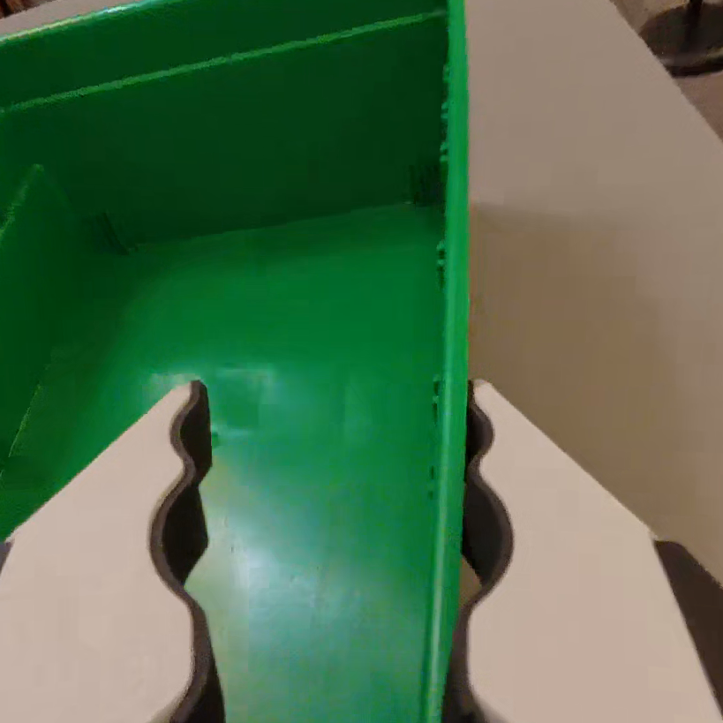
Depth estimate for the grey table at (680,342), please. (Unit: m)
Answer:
~0.25m
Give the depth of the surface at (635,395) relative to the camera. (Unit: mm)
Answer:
~242mm
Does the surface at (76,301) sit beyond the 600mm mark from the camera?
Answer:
No
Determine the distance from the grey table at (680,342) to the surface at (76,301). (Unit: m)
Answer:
~0.26m
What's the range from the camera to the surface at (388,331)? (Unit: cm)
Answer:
~28cm
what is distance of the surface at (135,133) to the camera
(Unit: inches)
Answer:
~13in
